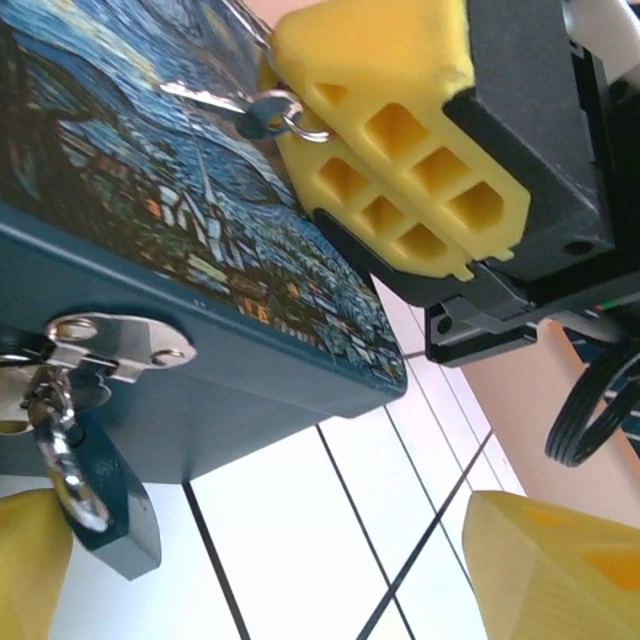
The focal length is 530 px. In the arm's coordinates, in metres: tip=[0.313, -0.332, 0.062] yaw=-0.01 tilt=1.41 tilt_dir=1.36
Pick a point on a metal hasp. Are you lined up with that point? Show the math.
Metal hasp: pixel (108, 343)
Going straight down, the gripper lands at: (75, 592)
Offset right in the image ≈ -0.043 m, ignoring height (the point only appears right of the landing spot because of the viewpoint)
Offset up in the image ≈ 0.005 m
Image right, in the arm's axes = (cos(yaw), sin(yaw)) = (cos(-0.01), sin(-0.01)) = (1.000, -0.010)
Image up, in the arm's axes = (-sin(yaw), cos(yaw)) = (0.010, 1.000)
Move = offset right * image right + offset up * image up = -0.043 * (1.000, -0.010) + 0.005 * (0.010, 1.000) = (-0.043, 0.005) m
New position = tip + move = (0.313, -0.332) + (-0.043, 0.005) = (0.270, -0.327) m
Distance to move = sqrt((-0.043)^2 + 0.005^2) = 0.043 m
Lined up (within 0.02 m)? 0.043 >= 0.02, so no
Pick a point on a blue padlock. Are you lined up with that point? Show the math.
Blue padlock: pixel (119, 518)
Going straight down, the gripper lands at: (75, 592)
Offset right in the image ≈ -0.023 m, ignoring height (the point only appears right of the landing spot because of the viewpoint)
Offset up in the image ≈ -0.006 m, ignoring height (the point only appears above the landing spot because of the viewpoint)
Image right, in the arm's axes = (cos(yaw), sin(yaw)) = (cos(-0.01), sin(-0.01)) = (1.000, -0.010)
Image up, in the arm's axes = (-sin(yaw), cos(yaw)) = (0.010, 1.000)
Move = offset right * image right + offset up * image up = -0.023 * (1.000, -0.010) + (-0.006) * (0.010, 1.000) = (-0.023, -0.006) m
New position = tip + move = (0.313, -0.332) + (-0.023, -0.006) = (0.290, -0.338) m
Distance to move = sqrt((-0.023)^2 + (-0.006)^2) = 0.024 m
Lined up (within 0.02 m)? 0.024 >= 0.02, so no
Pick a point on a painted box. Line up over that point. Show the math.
Painted box: pixel (35, 254)
Going straight down, the gripper lands at: (75, 592)
Offset right in the image ≈ -0.060 m
Offset up in the image ≈ -0.001 m
Image right, in the arm's axes = (cos(yaw), sin(yaw)) = (cos(-0.01), sin(-0.01)) = (1.000, -0.010)
Image up, in the arm's axes = (-sin(yaw), cos(yaw)) = (0.010, 1.000)
Move = offset right * image right + offset up * image up = -0.060 * (1.000, -0.010) + (-0.001) * (0.010, 1.000) = (-0.060, 0.000) m
New position = tip + move = (0.313, -0.332) + (-0.060, 0.000) = (0.253, -0.332) m
Distance to move = sqrt((-0.060)^2 + 0.000^2) = 0.060 m
Already lined up (within 0.02 m)? 0.060 >= 0.02, so no
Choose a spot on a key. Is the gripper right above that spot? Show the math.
Key: pixel (222, 102)
Going straight down, the gripper lands at: (75, 592)
Offset right in the image ≈ -0.045 m, ignoring height (the point only appears right of the landing spot because of the viewpoint)
Offset up in the image ≈ 0.068 m
Image right, in the arm's axes = (cos(yaw), sin(yaw)) = (cos(-0.01), sin(-0.01)) = (1.000, -0.010)
Image up, in the arm's axes = (-sin(yaw), cos(yaw)) = (0.010, 1.000)
Move = offset right * image right + offset up * image up = -0.045 * (1.000, -0.010) + 0.068 * (0.010, 1.000) = (-0.044, 0.068) m
New position = tip + move = (0.313, -0.332) + (-0.044, 0.068) = (0.269, -0.264) m
Distance to move = sqrt((-0.044)^2 + 0.068^2) = 0.081 m
Lined up (within 0.02 m)? 0.081 >= 0.02, so no
